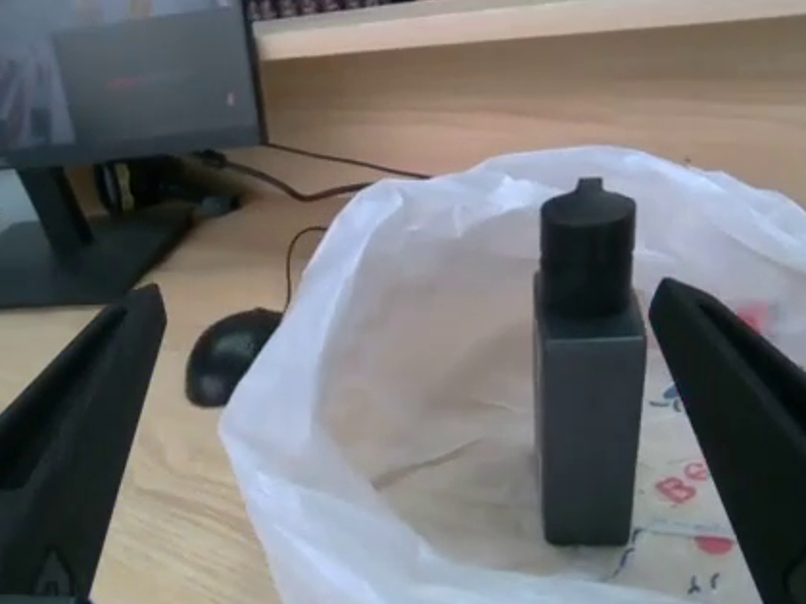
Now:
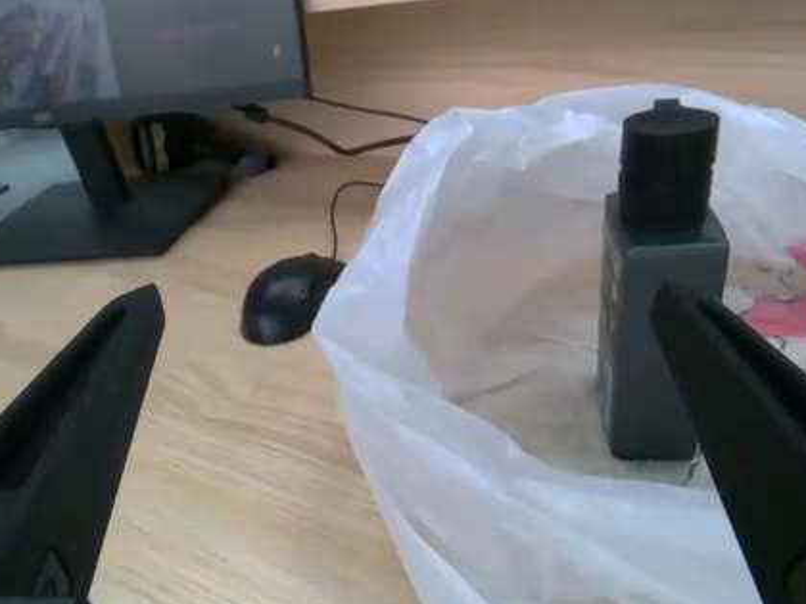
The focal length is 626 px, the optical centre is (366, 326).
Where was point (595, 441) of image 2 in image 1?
[530, 523]
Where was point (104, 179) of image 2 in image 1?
[63, 222]
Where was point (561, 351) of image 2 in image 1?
[505, 420]
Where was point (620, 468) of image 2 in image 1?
[551, 557]
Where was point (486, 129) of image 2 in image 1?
[418, 198]
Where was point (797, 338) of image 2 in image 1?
hidden
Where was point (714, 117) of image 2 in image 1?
[631, 202]
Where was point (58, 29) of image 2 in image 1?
[11, 76]
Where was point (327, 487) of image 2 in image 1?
[253, 572]
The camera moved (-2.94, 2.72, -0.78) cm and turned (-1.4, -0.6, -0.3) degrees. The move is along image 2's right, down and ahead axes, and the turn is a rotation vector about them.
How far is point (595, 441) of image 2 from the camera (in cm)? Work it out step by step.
In image 1: (530, 523)
Lens distortion: small
Corrected for the turn = (530, 523) rotated by (1.4, 0.6, 0.3) degrees = (535, 508)
Disparity in y = 508 − 441 = 67 px
Pixels from centre = 508 − 326 = 182 px
Depth = (focal length × move down − pixels from centre × move ahead) ÷ disparity = (626 × 2.72 − 182 × (-0.78)) ÷ 67 = (1702.72 − (-141.96)) ÷ 67 = 1844.68 ÷ 67 = 27.5 cm
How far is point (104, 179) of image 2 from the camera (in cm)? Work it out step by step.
In image 1: (63, 222)
Lens distortion: small
Corrected for the turn = (63, 222) rotated by (1.4, 0.6, 0.3) degrees = (70, 205)
Disparity in x = 70 − 104 = -34 px
Pixels from centre = 70 − 366 = -296 px
Depth = (focal length × move right − pixels from centre × move ahead) ÷ disparity = (626 × (-2.94) − (-296) × (-0.78)) ÷ (-34) = (-1840.44 − 230.88) ÷ (-34) = -2071.32 ÷ (-34) = 60.9 cm
